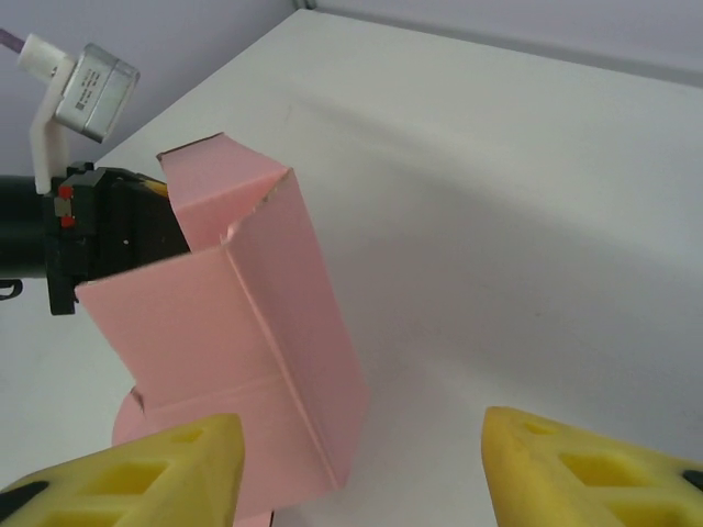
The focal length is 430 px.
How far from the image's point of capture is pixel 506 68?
46.0 cm

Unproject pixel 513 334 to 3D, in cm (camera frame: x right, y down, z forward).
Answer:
(11.1, 4.9, 29.8)

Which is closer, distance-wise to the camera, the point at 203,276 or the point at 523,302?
the point at 203,276

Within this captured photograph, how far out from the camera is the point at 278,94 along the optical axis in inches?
22.87

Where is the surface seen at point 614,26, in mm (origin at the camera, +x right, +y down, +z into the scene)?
(250, -227, 407)

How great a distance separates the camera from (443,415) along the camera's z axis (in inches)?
11.13

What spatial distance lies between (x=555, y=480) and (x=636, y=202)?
0.330 m

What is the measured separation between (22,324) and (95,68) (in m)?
0.414

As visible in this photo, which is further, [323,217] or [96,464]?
[323,217]

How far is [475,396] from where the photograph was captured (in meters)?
0.283

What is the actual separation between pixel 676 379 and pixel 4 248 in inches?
14.61

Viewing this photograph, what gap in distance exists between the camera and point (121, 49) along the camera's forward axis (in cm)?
61.1

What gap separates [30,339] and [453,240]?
1.490 feet

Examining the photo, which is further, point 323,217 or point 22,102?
point 22,102

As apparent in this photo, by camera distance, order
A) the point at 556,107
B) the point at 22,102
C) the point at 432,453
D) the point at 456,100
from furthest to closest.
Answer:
1. the point at 22,102
2. the point at 456,100
3. the point at 556,107
4. the point at 432,453

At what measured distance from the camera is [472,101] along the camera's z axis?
448 millimetres

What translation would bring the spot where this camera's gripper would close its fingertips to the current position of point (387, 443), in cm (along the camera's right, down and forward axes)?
(2.1, 8.4, 19.0)

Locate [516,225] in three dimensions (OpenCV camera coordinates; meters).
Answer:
(0.132, -0.030, 0.346)

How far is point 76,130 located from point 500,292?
279 mm

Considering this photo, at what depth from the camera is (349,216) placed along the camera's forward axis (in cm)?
41.0

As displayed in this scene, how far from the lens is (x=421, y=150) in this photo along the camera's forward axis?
1.412ft

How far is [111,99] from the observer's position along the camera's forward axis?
0.644 feet

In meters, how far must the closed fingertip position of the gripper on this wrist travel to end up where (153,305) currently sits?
0.069

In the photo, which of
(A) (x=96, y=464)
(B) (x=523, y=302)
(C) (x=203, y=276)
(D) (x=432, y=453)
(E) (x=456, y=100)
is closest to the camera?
(A) (x=96, y=464)

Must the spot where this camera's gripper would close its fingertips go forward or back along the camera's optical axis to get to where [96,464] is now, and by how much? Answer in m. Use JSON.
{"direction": "back", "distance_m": 0.023}

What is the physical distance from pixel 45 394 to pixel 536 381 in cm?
43.4

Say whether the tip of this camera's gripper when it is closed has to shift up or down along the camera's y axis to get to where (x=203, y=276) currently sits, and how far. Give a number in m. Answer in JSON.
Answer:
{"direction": "up", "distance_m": 0.032}
